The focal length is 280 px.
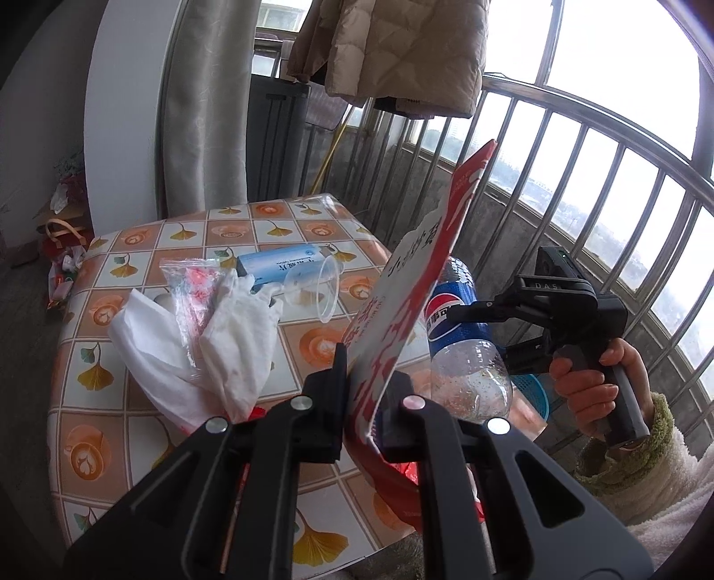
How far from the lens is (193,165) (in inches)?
26.86

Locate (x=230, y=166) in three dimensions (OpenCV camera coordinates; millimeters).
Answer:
(-426, -396, 783)

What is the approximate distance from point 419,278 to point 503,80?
110.4 centimetres

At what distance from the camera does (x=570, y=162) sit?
1.968 feet

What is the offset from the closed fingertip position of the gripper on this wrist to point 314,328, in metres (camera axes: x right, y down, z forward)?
(-0.055, 0.021, 0.214)

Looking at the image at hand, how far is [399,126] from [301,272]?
4.382ft

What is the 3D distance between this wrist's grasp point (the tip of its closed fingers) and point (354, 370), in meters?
0.025

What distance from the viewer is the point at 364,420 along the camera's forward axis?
3.16 inches

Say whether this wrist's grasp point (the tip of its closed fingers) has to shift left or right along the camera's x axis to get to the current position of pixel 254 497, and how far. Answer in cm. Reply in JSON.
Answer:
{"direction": "left", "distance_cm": 2.3}

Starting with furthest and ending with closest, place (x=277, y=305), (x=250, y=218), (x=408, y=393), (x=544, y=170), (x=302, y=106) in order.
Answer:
(x=302, y=106) > (x=544, y=170) > (x=250, y=218) > (x=277, y=305) > (x=408, y=393)

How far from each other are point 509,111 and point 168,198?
1224 mm

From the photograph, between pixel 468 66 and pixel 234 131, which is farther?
pixel 234 131

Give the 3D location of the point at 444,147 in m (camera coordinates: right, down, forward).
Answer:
(0.391, -0.628, 1.093)

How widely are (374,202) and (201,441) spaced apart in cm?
165.4

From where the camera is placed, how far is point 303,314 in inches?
14.14

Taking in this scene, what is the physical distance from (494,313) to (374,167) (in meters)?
1.540

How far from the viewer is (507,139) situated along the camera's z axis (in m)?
0.808

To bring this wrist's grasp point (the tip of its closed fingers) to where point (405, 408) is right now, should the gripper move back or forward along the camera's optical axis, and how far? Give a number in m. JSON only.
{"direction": "back", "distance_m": 0.052}

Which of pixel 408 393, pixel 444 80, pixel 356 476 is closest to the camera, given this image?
pixel 408 393

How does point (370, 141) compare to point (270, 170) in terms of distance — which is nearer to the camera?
point (270, 170)

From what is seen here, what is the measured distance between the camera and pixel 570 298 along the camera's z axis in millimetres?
172

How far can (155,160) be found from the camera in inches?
25.06

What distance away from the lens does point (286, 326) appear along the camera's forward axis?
0.334m

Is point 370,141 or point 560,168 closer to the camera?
point 560,168

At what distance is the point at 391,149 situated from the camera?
1.437 metres

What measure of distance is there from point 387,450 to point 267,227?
0.519 m

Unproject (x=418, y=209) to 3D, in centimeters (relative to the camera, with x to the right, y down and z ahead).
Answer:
(29.6, -37.5, 129.5)
